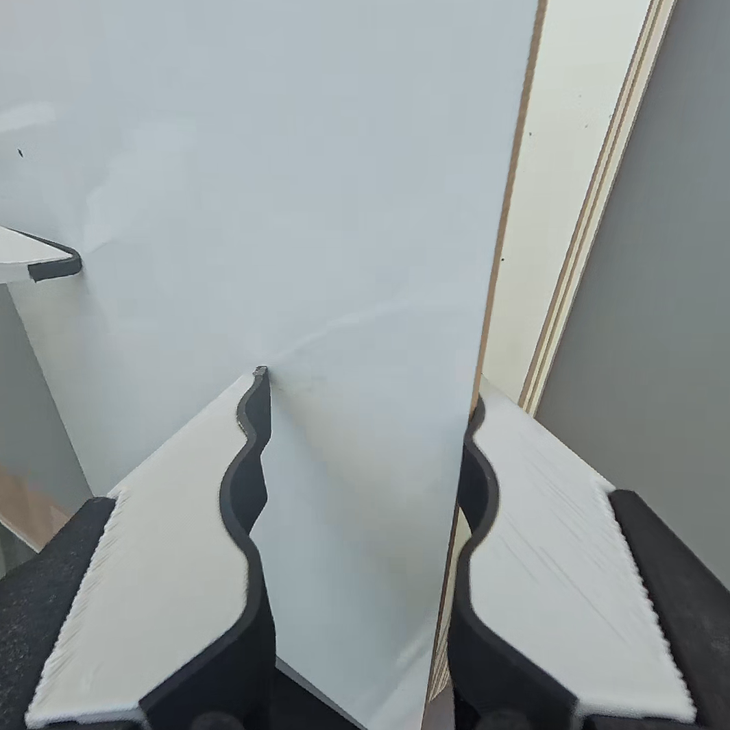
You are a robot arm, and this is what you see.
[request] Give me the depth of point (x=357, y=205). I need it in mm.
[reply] 113 millimeters
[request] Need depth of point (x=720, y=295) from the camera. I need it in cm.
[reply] 15.0 centimeters
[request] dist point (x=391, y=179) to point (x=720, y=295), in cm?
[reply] 10.0 centimeters
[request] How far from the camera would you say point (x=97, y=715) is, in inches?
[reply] 2.2 inches
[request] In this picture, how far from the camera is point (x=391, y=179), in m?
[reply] 0.107 meters
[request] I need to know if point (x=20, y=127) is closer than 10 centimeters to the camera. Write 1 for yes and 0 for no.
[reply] 0
